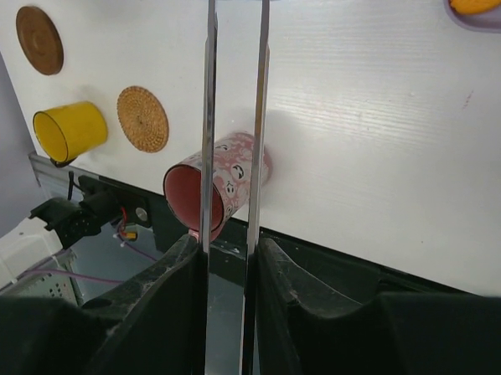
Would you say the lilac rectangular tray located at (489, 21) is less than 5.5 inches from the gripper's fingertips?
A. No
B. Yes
A
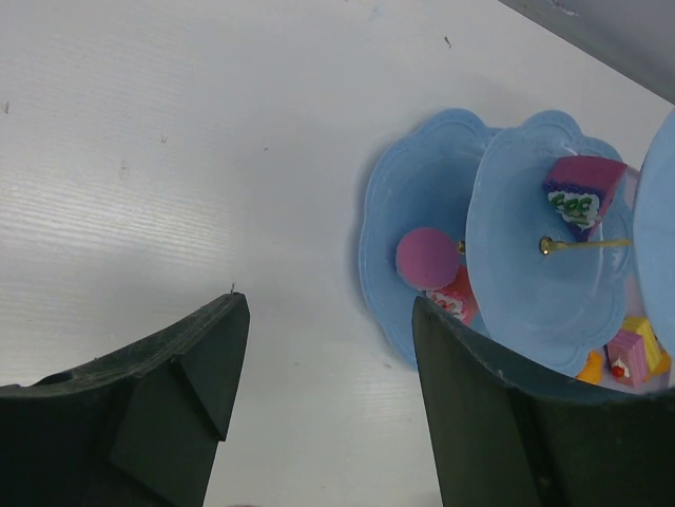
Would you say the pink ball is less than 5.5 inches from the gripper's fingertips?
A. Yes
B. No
B
